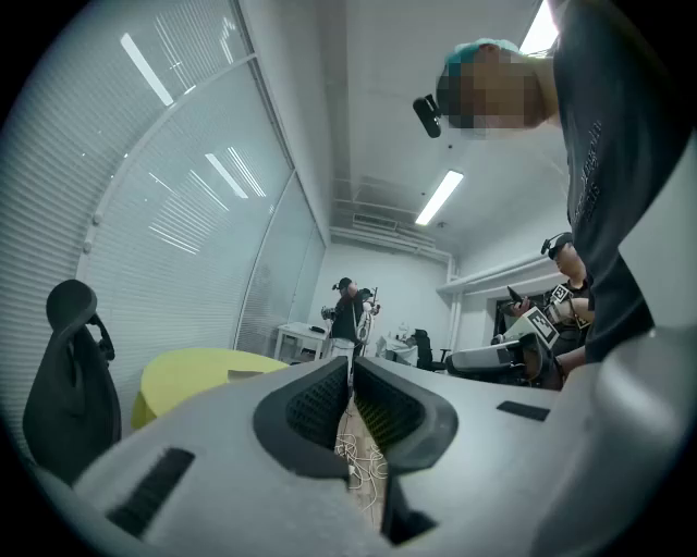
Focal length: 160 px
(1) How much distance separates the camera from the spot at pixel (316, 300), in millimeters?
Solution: 3405 mm
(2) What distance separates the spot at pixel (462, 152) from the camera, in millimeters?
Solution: 1652 mm
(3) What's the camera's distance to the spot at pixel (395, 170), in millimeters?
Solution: 2341 mm
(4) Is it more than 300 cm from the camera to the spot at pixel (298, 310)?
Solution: no
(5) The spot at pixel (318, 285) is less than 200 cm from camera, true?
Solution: no
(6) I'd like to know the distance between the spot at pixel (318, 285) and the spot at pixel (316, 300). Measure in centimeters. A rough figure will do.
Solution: 33 cm
